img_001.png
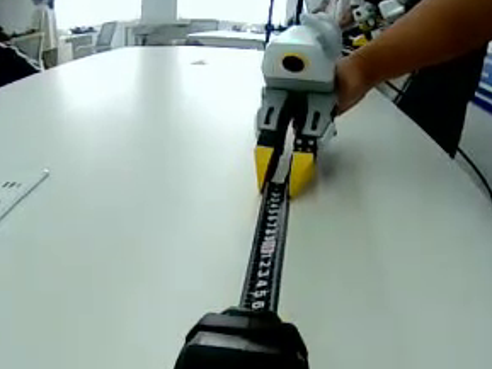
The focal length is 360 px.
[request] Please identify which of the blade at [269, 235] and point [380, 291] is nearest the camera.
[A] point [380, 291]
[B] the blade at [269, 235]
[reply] A
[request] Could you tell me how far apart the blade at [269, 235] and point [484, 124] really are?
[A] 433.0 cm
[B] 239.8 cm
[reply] B
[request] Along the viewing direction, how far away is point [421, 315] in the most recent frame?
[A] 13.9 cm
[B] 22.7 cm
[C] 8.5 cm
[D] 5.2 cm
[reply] B
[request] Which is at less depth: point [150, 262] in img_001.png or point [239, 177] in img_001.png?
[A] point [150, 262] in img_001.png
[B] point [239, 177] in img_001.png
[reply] A
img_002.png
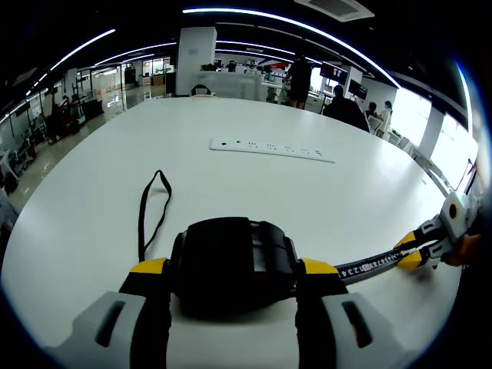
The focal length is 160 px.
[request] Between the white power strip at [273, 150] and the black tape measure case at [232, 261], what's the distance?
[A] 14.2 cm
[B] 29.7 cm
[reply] B
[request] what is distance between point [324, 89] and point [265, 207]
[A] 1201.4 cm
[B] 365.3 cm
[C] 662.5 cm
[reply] B
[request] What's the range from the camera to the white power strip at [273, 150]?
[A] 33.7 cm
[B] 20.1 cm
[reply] A
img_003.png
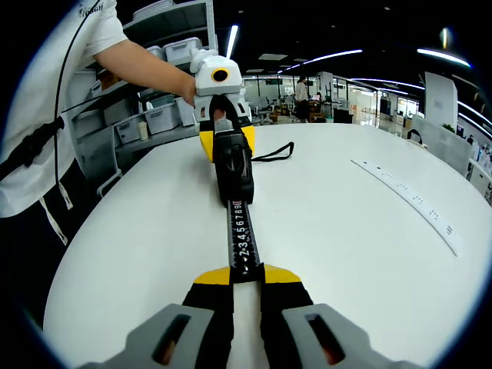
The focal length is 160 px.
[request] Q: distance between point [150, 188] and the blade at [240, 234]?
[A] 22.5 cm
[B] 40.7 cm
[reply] A
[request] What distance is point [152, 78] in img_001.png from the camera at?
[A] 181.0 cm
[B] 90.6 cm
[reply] B
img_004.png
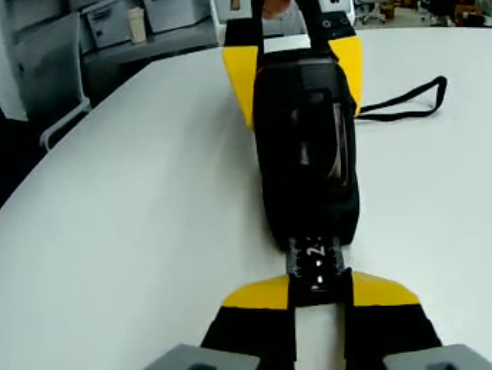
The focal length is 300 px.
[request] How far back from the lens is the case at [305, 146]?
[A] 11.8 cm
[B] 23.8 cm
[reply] A
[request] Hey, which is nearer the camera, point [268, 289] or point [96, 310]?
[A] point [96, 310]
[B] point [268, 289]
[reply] B
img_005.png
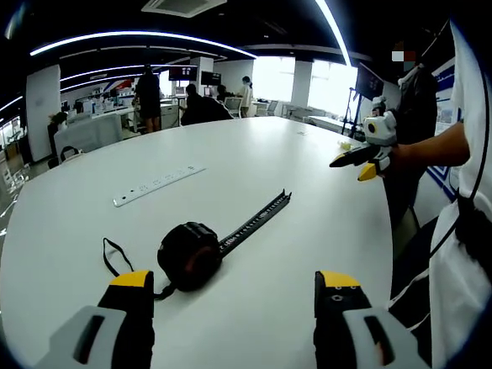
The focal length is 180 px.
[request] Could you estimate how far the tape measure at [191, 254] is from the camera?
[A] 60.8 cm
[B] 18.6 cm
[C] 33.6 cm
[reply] B
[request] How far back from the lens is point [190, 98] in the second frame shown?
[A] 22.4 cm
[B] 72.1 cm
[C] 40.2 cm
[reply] B
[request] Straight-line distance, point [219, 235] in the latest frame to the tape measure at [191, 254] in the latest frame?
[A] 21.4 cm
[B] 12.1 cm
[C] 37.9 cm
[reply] B
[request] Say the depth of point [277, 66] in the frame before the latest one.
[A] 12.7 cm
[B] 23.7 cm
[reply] A
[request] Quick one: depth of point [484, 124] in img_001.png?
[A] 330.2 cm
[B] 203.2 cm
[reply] B
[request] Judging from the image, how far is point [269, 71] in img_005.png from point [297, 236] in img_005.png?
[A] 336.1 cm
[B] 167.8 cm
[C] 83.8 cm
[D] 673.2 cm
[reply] D
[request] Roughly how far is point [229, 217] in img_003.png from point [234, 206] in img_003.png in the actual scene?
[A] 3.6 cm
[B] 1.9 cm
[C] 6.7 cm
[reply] B
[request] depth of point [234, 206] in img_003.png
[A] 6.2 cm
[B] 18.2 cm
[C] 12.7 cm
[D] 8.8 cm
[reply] B
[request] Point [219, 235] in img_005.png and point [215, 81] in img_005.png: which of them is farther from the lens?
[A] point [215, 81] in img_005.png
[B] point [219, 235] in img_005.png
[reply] A
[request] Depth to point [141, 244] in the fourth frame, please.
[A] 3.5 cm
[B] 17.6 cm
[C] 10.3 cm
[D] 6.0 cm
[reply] B
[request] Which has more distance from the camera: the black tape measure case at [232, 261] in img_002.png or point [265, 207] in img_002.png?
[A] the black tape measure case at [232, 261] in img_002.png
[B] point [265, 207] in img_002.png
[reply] B
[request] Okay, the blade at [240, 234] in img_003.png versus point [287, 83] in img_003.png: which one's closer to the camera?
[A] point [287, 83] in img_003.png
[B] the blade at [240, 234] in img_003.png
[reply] B
